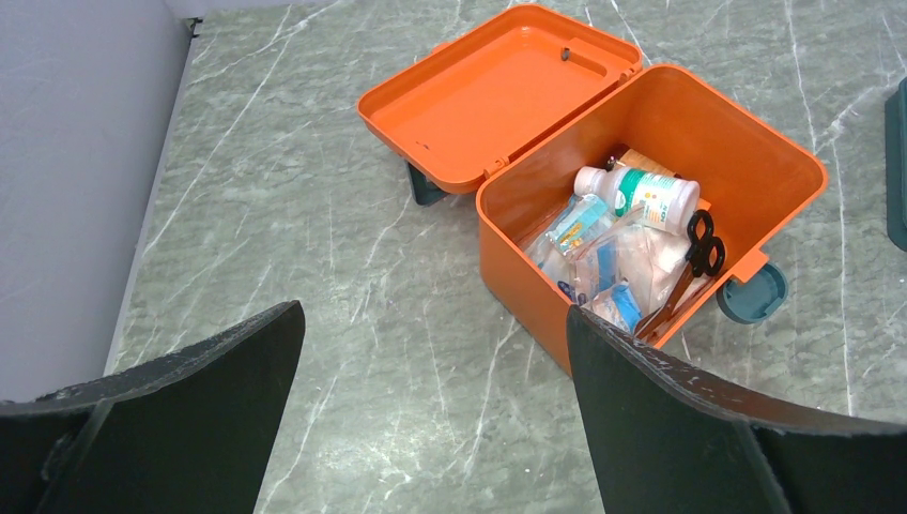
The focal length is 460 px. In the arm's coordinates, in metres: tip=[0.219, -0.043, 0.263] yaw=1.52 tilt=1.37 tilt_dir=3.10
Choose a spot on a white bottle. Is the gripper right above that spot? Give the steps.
White bottle: pixel (625, 186)
Going straight down, the gripper lands at: (447, 427)
Offset right in the picture ≈ 0.147 m
Offset up in the picture ≈ 0.182 m
Picture right, in the arm's axes = (cos(yaw), sin(yaw)) = (cos(1.52), sin(1.52)) = (0.051, 0.999)
Picture up, in the arm's axes = (-sin(yaw), cos(yaw)) = (-0.999, 0.051)
Move = offset right × picture right + offset up × picture up = 0.147 × (0.051, 0.999) + 0.182 × (-0.999, 0.051) = (-0.174, 0.156) m
New position = tip + move = (0.219, -0.043) + (-0.174, 0.156) = (0.045, 0.113) m
Distance to move = √((-0.174)² + 0.156²) = 0.234 m
Lined up (within 0.02 m)? 0.234 ≥ 0.02, so no
